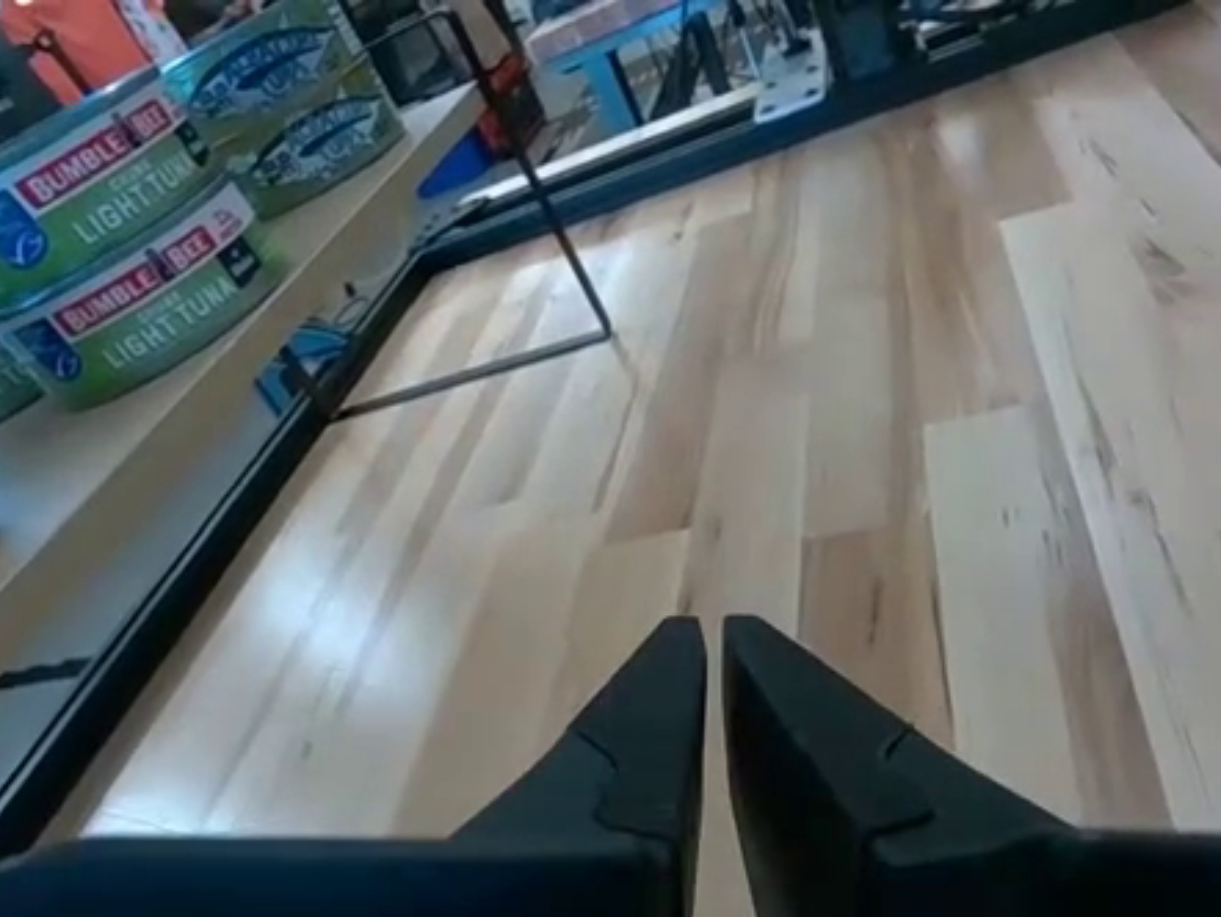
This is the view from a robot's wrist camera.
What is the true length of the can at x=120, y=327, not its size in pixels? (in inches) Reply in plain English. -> 2.9 inches or so.
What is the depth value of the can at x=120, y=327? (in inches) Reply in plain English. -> Depth: 9.4 inches.
